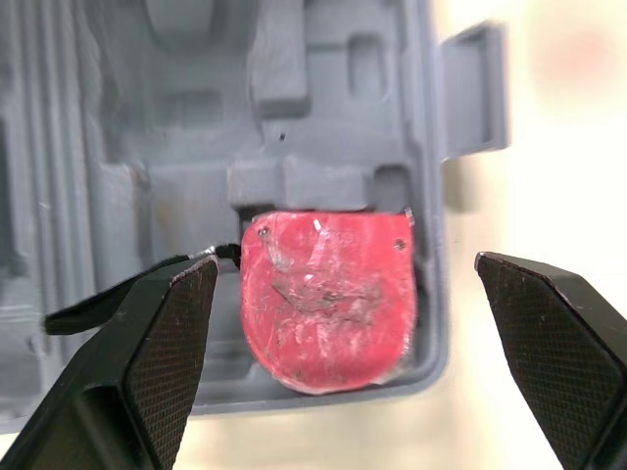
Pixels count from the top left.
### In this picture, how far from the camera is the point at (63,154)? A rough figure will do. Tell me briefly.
The point at (63,154) sits 0.12 meters from the camera.

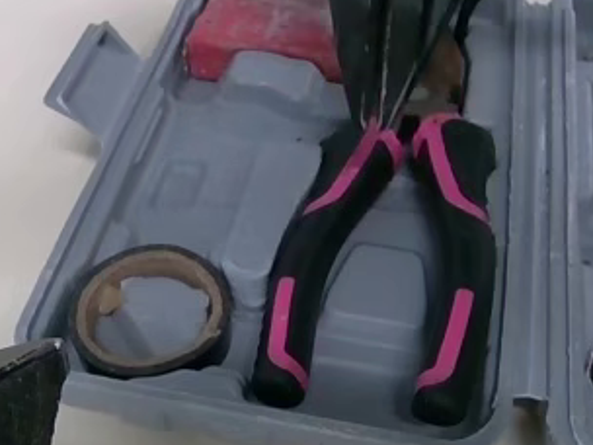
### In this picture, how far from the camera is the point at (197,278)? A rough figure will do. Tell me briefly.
The point at (197,278) sits 0.21 meters from the camera.

